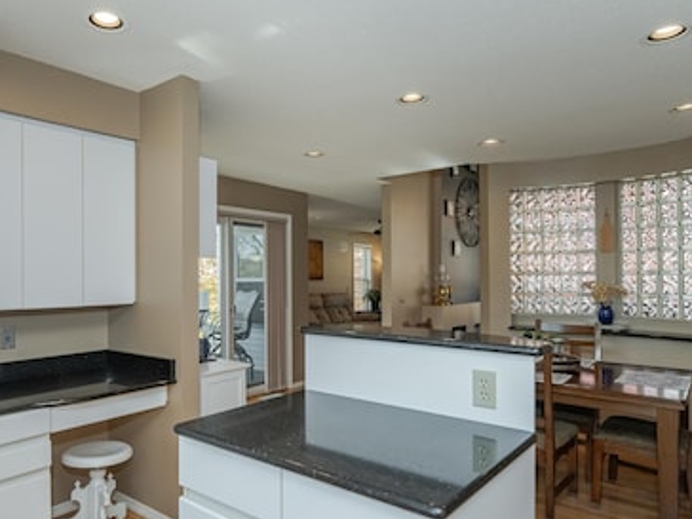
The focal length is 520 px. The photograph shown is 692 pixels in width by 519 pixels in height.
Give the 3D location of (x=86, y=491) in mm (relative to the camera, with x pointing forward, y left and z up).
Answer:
(2629, 1428, -1275)

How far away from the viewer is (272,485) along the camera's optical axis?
4.69ft

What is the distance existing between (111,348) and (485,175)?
4.21m

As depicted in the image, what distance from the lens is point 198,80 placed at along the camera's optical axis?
9.16 feet

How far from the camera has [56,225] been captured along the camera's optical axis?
2557 mm

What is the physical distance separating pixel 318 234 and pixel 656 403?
6.68 meters

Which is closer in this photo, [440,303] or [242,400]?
[242,400]

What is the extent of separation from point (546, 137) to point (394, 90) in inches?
71.1

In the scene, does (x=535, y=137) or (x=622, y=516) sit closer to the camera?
(x=622, y=516)

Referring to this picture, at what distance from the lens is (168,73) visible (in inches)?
105

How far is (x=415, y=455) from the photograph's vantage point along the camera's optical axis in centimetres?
145

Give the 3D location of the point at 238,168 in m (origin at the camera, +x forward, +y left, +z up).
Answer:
(5.08, 1.10, 0.91)

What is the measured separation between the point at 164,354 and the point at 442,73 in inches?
85.1

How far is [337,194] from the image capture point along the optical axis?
6.87 meters

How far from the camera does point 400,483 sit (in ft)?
4.10

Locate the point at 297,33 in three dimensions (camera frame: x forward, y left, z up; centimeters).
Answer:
(233, 23, 101)

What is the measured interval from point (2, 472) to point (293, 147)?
3.12m

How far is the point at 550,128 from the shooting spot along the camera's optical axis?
4145 millimetres

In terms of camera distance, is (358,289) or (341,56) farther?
(358,289)

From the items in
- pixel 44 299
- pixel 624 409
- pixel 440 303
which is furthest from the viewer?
pixel 440 303

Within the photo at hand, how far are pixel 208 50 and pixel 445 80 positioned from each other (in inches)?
53.0

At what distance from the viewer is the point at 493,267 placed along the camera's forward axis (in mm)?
5620

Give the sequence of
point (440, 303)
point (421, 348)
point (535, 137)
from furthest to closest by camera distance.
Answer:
point (440, 303)
point (535, 137)
point (421, 348)
